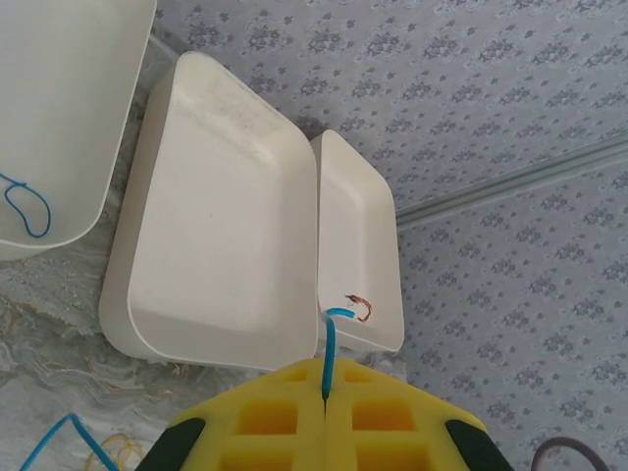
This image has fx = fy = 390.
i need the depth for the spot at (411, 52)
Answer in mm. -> 578 millimetres
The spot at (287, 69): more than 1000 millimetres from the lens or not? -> no
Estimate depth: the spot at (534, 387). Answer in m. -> 0.735 metres
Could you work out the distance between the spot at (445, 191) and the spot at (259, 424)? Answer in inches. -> 36.8 inches
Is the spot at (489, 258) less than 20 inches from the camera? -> no
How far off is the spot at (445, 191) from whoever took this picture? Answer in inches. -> 37.0 inches
